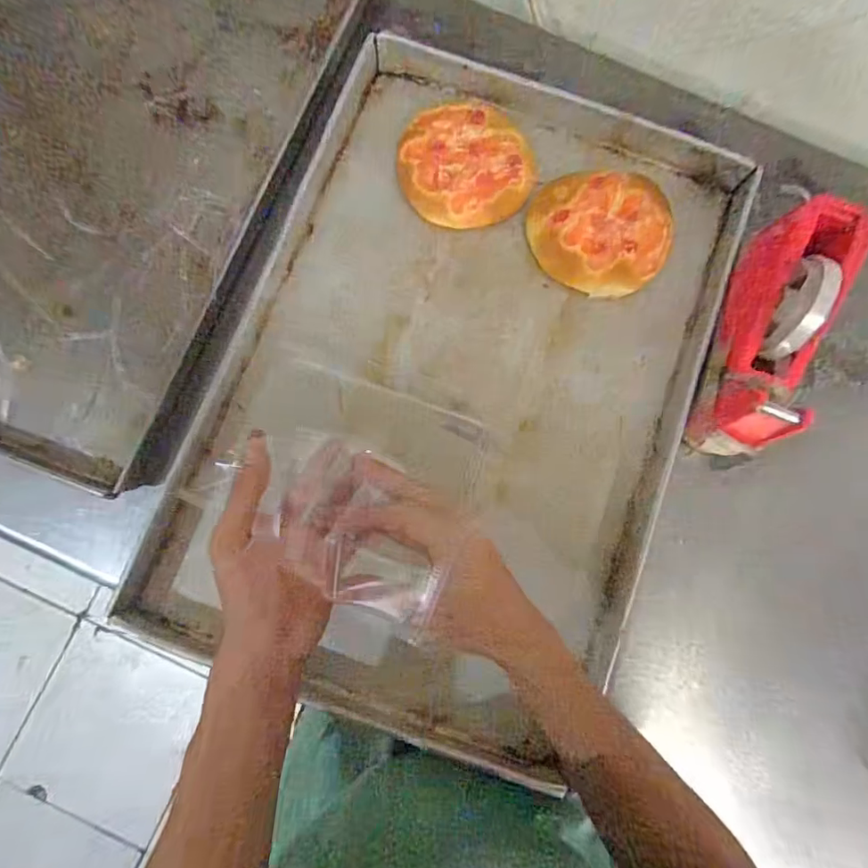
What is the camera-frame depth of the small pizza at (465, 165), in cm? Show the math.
Edges: (396, 165), (535, 166)
Physical size across the view ≈ 13.6 cm
Size in the image = √((535 - 396)² + (166 - 165)²) = 139 px
Focal length ≈ 520 px
Depth = focal length × physical size / size in the image = 520 × 13.6 / 139 = 50.9 cm
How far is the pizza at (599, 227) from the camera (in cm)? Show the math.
Edges: (525, 233), (673, 233)
Physical size across the view ≈ 14.3 cm
Size in the image = 673 - 525 = 148 px
Depth = focal length × physical size / size in the image = 520 × 14.3 / 148 = 50.2 cm
